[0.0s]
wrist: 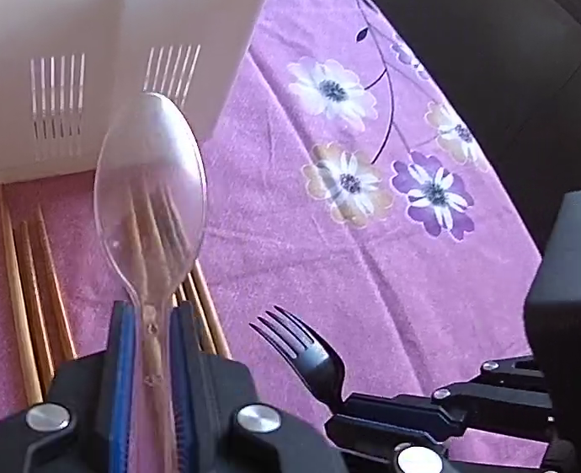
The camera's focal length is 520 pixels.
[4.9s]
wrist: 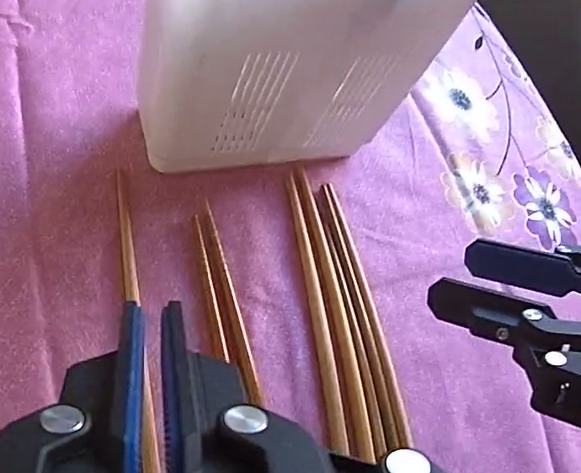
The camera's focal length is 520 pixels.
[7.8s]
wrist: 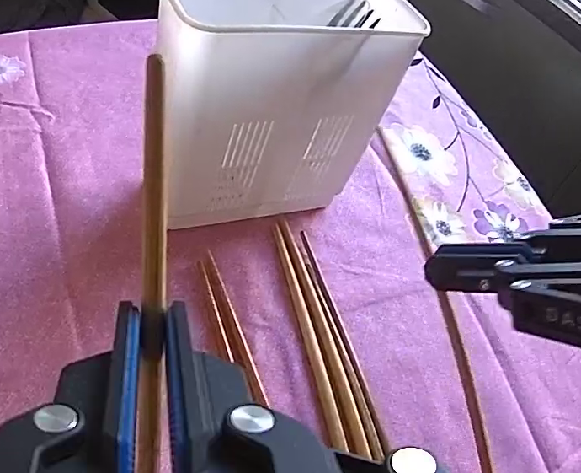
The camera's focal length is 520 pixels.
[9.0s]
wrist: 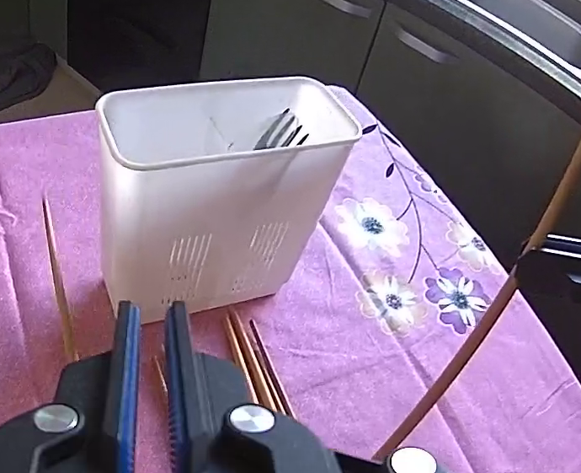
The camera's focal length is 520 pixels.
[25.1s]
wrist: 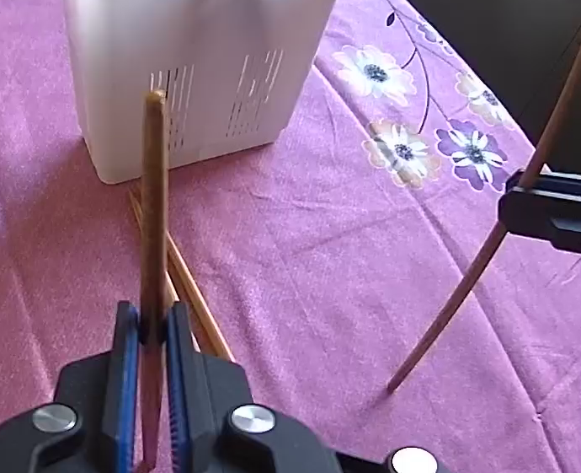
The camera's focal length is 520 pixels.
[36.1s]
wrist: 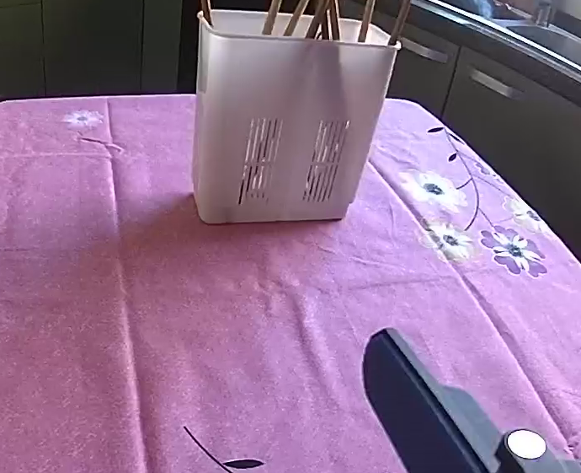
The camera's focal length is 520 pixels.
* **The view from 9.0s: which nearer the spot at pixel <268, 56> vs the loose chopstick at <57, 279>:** The loose chopstick at <57, 279>.
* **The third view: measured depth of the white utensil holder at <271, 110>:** 0.265 m.
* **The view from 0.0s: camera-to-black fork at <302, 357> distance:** 0.242 m.
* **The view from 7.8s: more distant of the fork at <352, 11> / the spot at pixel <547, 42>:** The spot at pixel <547, 42>.
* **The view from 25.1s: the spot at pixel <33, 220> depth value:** 0.283 m.
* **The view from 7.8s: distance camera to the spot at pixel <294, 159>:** 0.311 m.
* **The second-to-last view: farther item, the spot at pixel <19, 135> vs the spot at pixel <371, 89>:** The spot at pixel <371, 89>.
